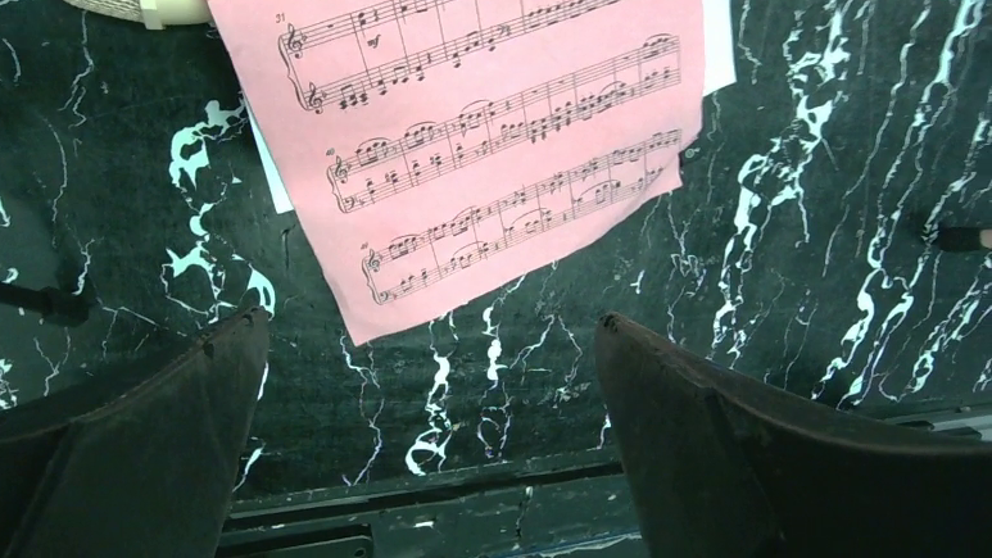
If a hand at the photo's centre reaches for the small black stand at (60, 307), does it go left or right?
left

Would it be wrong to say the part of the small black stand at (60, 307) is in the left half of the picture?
no

